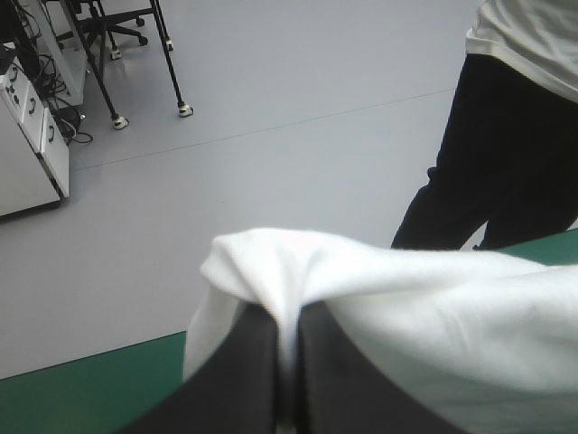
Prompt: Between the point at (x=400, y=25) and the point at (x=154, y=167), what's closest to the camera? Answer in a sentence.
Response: That's the point at (x=154, y=167).

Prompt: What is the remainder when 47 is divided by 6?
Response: The remainder is 5.

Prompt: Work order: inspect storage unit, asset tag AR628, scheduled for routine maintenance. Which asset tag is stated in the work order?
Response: The asset tag stated in the work order is AR628.

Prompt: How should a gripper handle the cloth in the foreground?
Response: It should pinch a single edge or fold gently and lift slowly, so that the fabric neither slips nor snags.

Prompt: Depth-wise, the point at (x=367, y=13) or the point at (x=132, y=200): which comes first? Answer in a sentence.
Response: The point at (x=132, y=200) sits closer.

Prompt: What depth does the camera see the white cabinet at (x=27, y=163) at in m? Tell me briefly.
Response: Looks like 1.85 meters.

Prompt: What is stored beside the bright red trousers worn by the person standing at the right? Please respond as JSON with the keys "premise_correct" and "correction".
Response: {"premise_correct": false, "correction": "The trousers worn by the person at the right are black, not bright red."}

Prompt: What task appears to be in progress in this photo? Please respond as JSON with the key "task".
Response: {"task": "handling or lifting a piece of fabric"}

